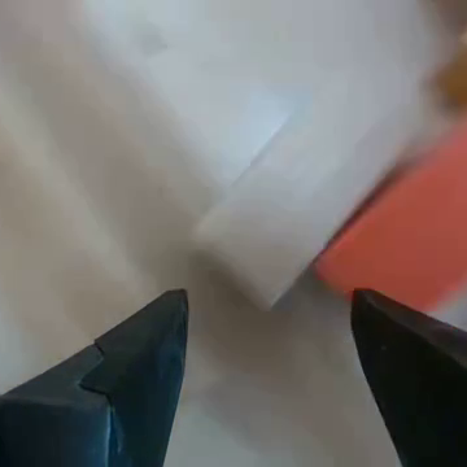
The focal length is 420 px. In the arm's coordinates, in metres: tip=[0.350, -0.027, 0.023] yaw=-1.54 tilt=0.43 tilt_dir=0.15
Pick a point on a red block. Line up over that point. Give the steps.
Red block: at (437, 214)
Going straight down, the gripper lands at: (271, 297)
Gap right in the image ≈ 0.043 m
Gap up in the image ≈ 0.024 m
Image right, in the arm's axes = (cos(yaw), sin(yaw)) = (cos(-1.54), sin(-1.54)) = (0.031, -1.000)
Image up, in the arm's axes = (-sin(yaw), cos(yaw)) = (1.000, 0.031)
Move = gap right × image right + gap up × image up = 0.043 × (0.031, -1.000) + 0.024 × (1.000, 0.031) = (0.025, -0.042) m
New position = tip + move = (0.350, -0.027) + (0.025, -0.042) = (0.375, -0.069) m
Distance to move = √(0.025² + (-0.042)²) = 0.049 m
Lined up before the move (within 0.02 m)? 0.049 ≥ 0.02, so no
